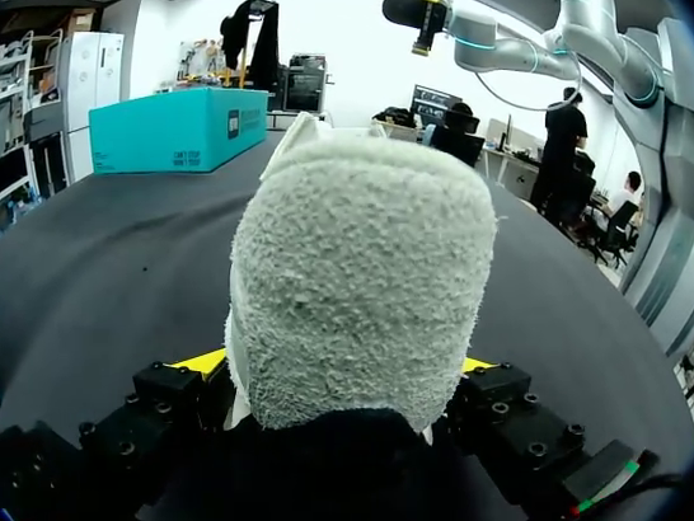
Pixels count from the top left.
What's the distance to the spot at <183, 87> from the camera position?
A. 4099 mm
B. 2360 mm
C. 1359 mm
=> B
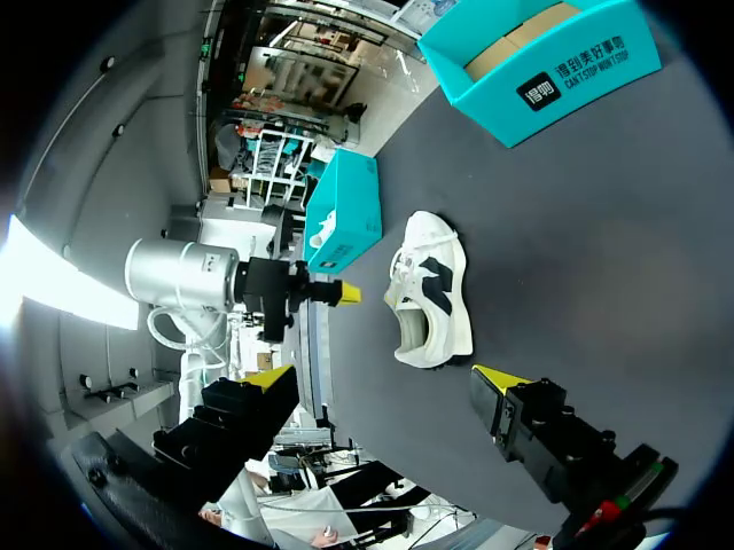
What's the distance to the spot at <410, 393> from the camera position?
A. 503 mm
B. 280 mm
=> A
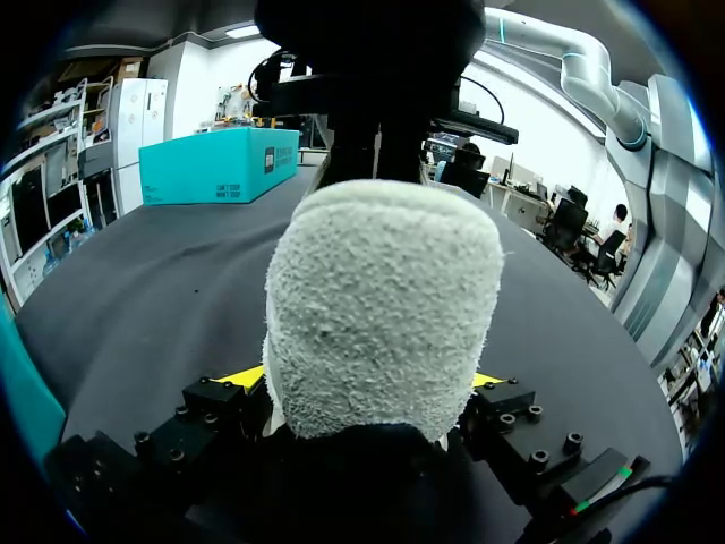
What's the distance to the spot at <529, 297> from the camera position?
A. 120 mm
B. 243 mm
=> B
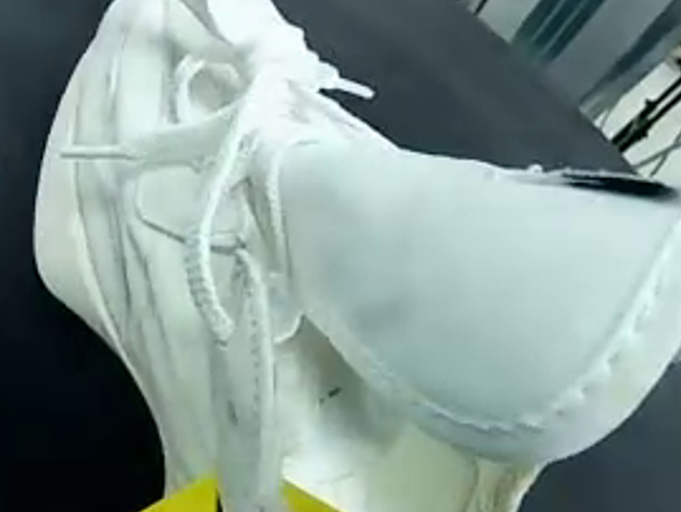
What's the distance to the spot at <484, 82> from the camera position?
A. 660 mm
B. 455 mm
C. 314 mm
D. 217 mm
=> B
